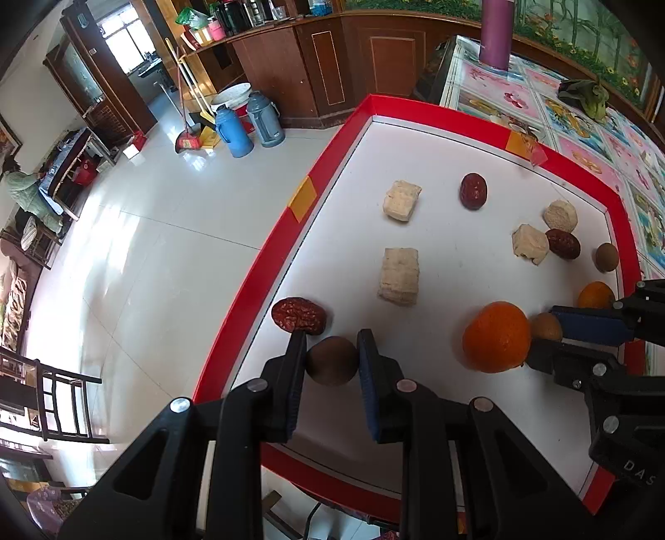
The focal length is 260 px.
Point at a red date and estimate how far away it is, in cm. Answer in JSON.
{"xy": [299, 314], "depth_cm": 12.6}
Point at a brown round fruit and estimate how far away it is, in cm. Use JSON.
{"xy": [332, 361], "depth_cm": 10.4}
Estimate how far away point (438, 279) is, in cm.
13.3
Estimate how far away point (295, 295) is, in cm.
14.5
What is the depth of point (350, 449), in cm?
10.5
